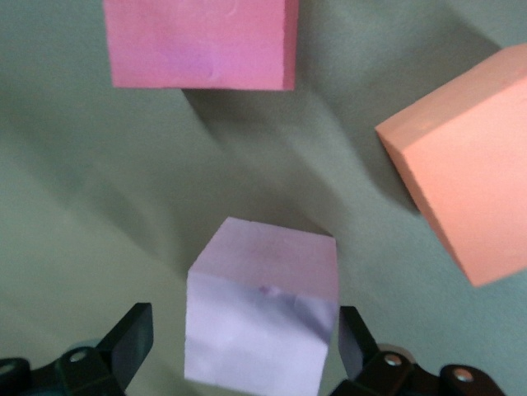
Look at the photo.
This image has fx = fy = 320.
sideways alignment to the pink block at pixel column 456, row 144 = Right by 0.07 m.
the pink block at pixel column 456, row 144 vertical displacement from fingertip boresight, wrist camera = Up by 0.09 m.
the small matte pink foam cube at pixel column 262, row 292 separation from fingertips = 0.05 m.
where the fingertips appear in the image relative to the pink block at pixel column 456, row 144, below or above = Below.
